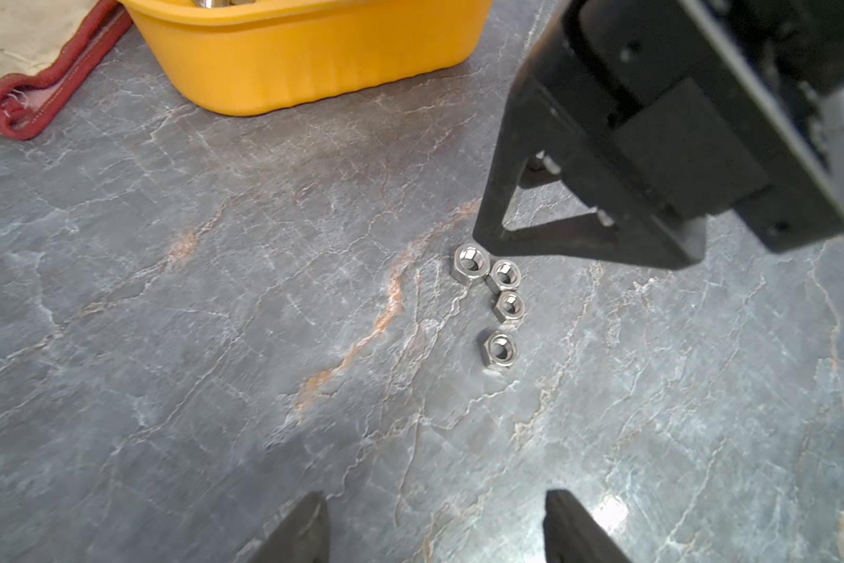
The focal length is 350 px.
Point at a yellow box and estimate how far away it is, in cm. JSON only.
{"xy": [266, 55], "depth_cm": 18.8}
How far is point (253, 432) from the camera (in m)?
0.163
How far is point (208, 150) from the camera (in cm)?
21.1
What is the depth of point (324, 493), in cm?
15.9
